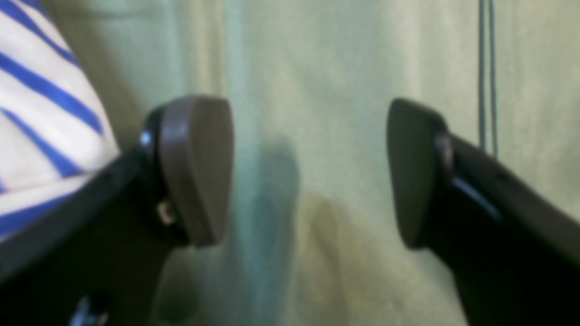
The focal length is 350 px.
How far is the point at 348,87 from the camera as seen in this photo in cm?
16.6

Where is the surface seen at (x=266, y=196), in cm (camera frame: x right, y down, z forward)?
(-1.1, 1.5, 16.4)

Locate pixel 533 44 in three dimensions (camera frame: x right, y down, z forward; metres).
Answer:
(0.125, -0.061, 0.172)

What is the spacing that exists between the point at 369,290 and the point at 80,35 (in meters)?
0.175

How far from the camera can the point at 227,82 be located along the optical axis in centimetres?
16.4

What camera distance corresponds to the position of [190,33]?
16.4 cm

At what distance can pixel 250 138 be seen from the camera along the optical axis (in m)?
0.164

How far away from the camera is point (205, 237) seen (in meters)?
0.094

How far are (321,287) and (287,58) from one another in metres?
0.107

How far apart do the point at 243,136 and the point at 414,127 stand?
0.297 feet

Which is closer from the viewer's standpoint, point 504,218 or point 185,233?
point 504,218

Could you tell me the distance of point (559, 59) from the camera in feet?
0.566

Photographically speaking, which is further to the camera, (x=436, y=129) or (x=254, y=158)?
(x=254, y=158)

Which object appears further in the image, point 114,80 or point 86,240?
point 114,80

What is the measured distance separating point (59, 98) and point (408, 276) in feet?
0.548

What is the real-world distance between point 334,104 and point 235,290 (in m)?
0.096

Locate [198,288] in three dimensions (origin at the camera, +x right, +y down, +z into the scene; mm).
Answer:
(-40, 56, 161)

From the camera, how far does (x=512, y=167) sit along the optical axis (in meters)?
0.169

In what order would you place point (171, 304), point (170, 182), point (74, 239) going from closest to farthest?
point (74, 239) < point (170, 182) < point (171, 304)

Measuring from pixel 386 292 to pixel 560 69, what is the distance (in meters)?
0.143

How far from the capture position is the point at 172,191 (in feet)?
0.279

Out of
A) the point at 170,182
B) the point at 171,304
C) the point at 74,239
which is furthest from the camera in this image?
the point at 171,304

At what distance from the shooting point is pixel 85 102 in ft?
0.466
